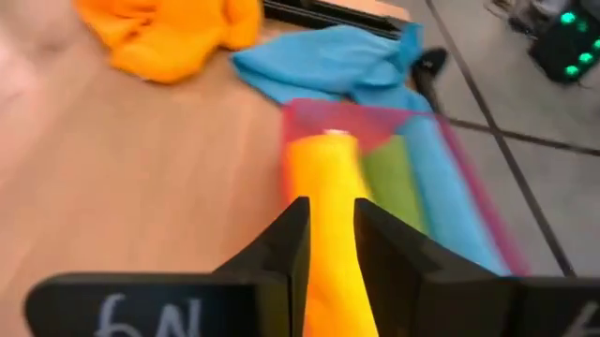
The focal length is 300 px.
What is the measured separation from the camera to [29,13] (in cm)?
39.0

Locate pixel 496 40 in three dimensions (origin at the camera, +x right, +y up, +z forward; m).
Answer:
(1.952, 1.277, 2.955)

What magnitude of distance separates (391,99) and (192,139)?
0.270 metres

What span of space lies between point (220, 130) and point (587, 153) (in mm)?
2760

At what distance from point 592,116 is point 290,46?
10.215 feet

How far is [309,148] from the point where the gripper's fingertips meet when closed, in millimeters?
176

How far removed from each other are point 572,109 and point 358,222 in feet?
10.617

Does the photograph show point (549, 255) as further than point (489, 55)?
No

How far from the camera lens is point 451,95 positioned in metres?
2.175

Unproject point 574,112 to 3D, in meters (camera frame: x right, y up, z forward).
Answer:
(2.218, 0.455, 2.404)

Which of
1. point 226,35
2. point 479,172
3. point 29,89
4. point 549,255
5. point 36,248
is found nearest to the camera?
point 36,248

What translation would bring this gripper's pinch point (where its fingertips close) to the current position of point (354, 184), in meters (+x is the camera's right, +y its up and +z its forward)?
(0.038, 0.005, 0.157)

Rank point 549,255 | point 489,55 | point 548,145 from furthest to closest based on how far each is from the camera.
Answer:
point 489,55 → point 548,145 → point 549,255

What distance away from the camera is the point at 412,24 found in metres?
0.426

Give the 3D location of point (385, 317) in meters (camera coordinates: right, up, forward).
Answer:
(0.021, -0.037, 0.075)

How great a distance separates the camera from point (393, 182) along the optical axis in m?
0.288

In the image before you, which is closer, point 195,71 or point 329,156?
point 329,156

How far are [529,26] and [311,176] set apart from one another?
3.941 meters

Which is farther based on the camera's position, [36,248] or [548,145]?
[548,145]

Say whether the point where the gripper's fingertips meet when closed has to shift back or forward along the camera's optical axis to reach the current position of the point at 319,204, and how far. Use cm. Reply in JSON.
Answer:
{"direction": "forward", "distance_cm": 14.0}

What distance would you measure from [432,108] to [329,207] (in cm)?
28.2

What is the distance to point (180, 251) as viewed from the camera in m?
0.252

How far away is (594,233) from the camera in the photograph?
164.7 centimetres

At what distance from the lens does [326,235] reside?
233mm

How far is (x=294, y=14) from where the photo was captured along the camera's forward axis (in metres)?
0.513

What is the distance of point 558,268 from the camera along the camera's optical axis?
1.454 meters

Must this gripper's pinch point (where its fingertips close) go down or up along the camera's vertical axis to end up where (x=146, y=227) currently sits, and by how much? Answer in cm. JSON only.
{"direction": "down", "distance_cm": 3.2}
